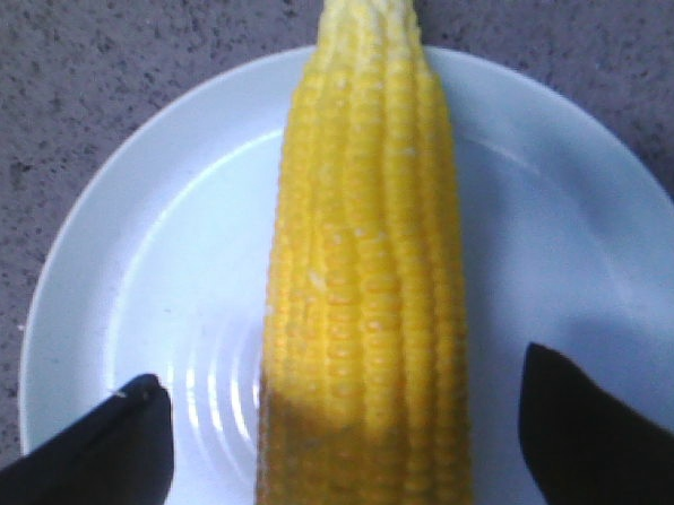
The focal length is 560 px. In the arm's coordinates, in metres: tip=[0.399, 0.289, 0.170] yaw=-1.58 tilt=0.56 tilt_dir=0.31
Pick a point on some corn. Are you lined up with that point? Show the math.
Corn: at (363, 446)
Spot straight below the gripper: (353, 410)
Error right in the picture ~ 0.003 m
Error up in the picture ~ -0.006 m
Picture right, in the arm's axes = (cos(yaw), sin(yaw)) = (cos(-1.58), sin(-1.58)) = (-0.009, -1.000)
Picture up, in the arm's axes = (-sin(yaw), cos(yaw)) = (1.000, -0.009)
Move = error right * picture right + error up * picture up = 0.003 * (-0.009, -1.000) + (-0.006) * (1.000, -0.009) = (-0.006, -0.003) m
New position = tip + move = (0.399, 0.289) + (-0.006, -0.003) = (0.393, 0.286) m
Length of the move = sqrt((-0.006)**2 + (-0.003)**2) = 0.007 m
Lined up (within 0.02 m)? 0.007 < 0.02, so yes
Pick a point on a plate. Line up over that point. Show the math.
Plate: at (585, 266)
Spot straight below the gripper: (353, 410)
Error right in the picture ~ 0.055 m
Error up in the picture ~ 0.034 m
Picture right, in the arm's axes = (cos(yaw), sin(yaw)) = (cos(-1.58), sin(-1.58)) = (-0.009, -1.000)
Picture up, in the arm's axes = (-sin(yaw), cos(yaw)) = (1.000, -0.009)
Move = error right * picture right + error up * picture up = 0.055 * (-0.009, -1.000) + 0.034 * (1.000, -0.009) = (0.034, -0.055) m
New position = tip + move = (0.399, 0.289) + (0.034, -0.055) = (0.433, 0.234) m
Length of the move = sqrt(0.034**2 + (-0.055)**2) = 0.065 m
Already lined up (within 0.02 m)? 0.065 >= 0.02, so no
